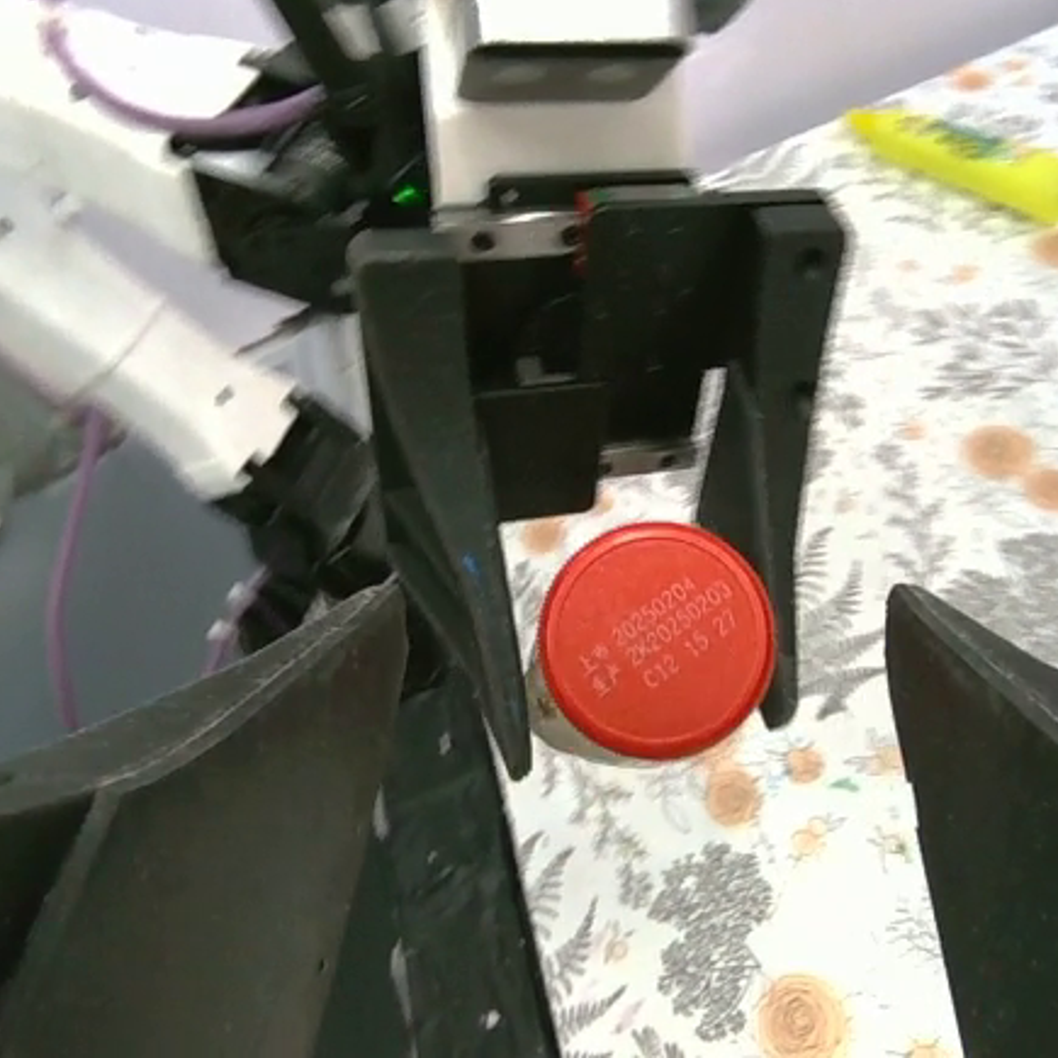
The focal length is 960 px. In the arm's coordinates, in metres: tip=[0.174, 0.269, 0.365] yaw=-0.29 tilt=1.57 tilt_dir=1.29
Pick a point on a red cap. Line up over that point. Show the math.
Red cap: pixel (655, 626)
Going straight down, the gripper lands at: (653, 626)
Offset right in the picture ≈ 0.001 m
Offset up in the picture ≈ 0.000 m
Picture right, in the arm's axes = (cos(yaw), sin(yaw)) = (cos(-0.29), sin(-0.29)) = (0.958, -0.286)
Picture up, in the arm's axes = (-sin(yaw), cos(yaw)) = (0.286, 0.958)
Move = offset right · picture right + offset up · picture up = 0.001 · (0.958, -0.286) + 0.000 · (0.286, 0.958) = (0.001, 0.000) m
Goal = tip + move = (0.174, 0.269) + (0.001, 0.000) = (0.175, 0.269) m
Distance to move = √(0.001² + 0.000²) = 0.001 m
Already lined up (within 0.02 m)? 0.001 < 0.02, so yes
